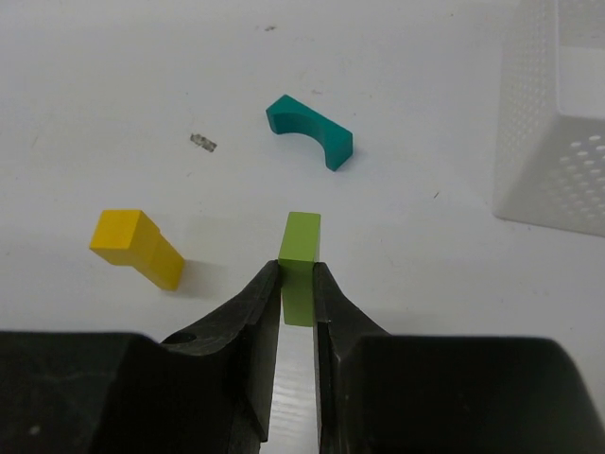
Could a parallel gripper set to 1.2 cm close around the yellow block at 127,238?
No
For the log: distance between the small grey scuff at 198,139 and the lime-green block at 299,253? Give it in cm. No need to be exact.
They're about 24 cm apart.
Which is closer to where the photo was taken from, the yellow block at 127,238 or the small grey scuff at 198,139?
The yellow block is the nearer one.
